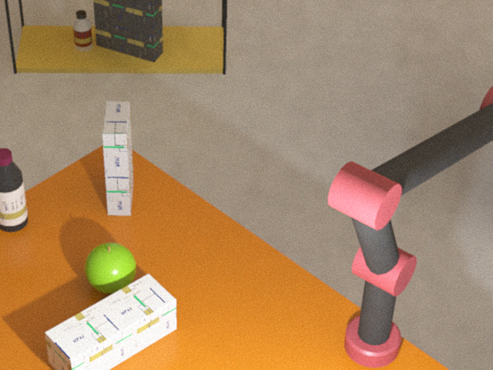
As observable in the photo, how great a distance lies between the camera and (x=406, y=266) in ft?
5.415

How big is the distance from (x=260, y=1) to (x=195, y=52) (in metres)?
0.356

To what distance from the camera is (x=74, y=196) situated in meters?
2.040

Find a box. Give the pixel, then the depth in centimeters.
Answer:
(118, 157), 191.8 centimeters

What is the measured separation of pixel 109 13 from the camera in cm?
329.6

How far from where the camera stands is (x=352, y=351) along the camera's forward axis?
177.3 cm

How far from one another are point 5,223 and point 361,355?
642mm

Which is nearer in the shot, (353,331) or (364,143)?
(353,331)

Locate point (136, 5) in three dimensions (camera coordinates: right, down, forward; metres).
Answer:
(-0.305, -0.498, 3.237)

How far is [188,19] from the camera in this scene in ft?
11.609

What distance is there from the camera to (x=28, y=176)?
117.89 inches

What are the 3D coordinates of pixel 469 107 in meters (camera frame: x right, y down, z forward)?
(0.625, -0.217, 3.261)

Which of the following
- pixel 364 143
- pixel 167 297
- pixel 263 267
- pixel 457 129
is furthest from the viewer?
pixel 364 143

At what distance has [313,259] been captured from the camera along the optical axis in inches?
110.52

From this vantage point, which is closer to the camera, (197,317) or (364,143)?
(197,317)

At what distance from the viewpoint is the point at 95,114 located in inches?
125.57

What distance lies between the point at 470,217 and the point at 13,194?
1.390 metres

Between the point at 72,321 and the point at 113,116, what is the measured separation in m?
0.367
